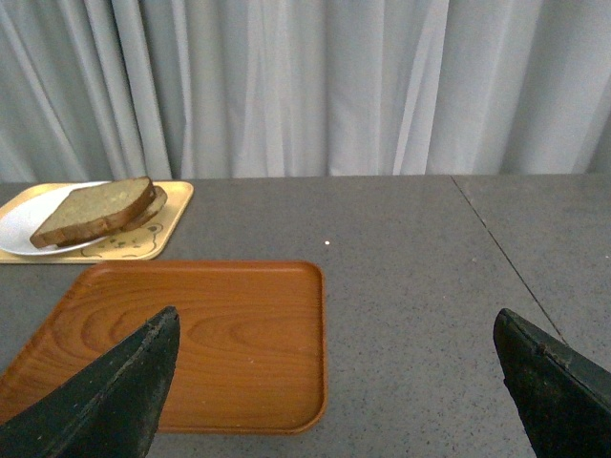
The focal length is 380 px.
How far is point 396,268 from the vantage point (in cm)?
49.4

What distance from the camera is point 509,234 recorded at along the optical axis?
0.56 meters

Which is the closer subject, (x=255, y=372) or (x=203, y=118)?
(x=255, y=372)

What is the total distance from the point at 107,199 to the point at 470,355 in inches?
19.95

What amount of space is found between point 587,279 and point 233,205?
1.695 feet

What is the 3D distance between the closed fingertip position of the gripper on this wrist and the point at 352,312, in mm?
339

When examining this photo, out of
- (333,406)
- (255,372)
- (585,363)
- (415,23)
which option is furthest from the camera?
(415,23)

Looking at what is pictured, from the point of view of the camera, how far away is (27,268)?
510 millimetres

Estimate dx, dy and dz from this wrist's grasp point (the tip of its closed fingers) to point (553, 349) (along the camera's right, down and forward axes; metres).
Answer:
(0.045, 0.002, -0.020)

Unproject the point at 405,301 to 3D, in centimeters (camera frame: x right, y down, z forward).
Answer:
(11.6, 8.0, 44.2)

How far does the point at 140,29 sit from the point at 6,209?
376mm

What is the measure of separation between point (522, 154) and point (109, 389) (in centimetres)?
80.4

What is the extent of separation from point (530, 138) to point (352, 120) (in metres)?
0.34

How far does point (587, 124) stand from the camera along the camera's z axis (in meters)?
0.66

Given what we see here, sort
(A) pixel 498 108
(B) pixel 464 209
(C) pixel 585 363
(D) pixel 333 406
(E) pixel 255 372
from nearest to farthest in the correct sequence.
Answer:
(C) pixel 585 363 < (D) pixel 333 406 < (E) pixel 255 372 < (B) pixel 464 209 < (A) pixel 498 108

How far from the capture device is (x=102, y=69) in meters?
0.62

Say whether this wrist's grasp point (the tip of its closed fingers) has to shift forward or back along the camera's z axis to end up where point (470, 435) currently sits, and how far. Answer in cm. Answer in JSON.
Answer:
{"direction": "forward", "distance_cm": 21.2}

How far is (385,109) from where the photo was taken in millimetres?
636

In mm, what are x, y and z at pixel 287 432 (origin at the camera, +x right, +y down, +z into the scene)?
(-15, 164, 311)

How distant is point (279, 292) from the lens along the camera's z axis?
0.46 m

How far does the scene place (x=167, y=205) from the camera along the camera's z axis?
64.0 cm

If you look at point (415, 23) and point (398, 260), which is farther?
point (415, 23)

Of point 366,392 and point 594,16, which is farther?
point 594,16

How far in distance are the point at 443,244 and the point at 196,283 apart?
34.0cm

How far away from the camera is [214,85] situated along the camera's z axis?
2.101ft

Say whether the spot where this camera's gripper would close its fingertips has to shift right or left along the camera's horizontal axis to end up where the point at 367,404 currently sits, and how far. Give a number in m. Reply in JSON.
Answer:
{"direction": "right", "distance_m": 0.047}

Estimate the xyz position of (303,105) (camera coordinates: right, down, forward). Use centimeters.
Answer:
(-0.5, -22.5, 66.6)
